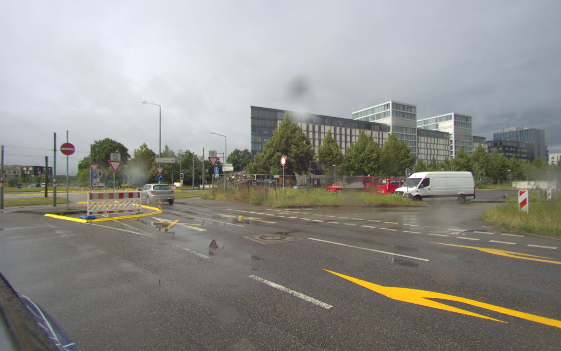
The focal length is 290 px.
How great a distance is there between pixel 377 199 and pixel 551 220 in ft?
35.3

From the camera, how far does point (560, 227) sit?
866cm

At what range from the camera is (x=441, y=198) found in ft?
75.5

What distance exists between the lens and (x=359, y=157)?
211 ft

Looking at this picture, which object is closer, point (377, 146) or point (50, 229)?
point (50, 229)

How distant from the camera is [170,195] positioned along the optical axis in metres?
19.5

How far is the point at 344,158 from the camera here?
66.1 metres

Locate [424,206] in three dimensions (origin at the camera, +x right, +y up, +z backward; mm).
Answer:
(10255, -2174, -20171)

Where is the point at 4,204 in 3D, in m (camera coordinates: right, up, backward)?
(-18.60, -1.95, -19.97)

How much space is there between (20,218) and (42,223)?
235cm

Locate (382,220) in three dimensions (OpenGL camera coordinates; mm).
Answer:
(4345, -1839, -11865)

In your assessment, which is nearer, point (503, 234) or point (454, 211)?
point (503, 234)

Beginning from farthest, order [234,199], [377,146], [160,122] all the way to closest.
[377,146] > [160,122] > [234,199]

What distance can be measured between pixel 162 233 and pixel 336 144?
40816mm

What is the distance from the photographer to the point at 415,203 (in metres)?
20.4

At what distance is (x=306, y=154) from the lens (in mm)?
55926

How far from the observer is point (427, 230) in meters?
22.7

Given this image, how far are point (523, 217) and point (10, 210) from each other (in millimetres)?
23976

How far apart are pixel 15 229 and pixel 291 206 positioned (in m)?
12.6

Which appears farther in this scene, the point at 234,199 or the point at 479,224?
the point at 234,199

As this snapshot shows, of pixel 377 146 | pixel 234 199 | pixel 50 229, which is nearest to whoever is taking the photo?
pixel 50 229

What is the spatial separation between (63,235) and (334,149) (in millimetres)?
55111

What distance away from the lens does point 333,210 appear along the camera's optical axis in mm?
18335
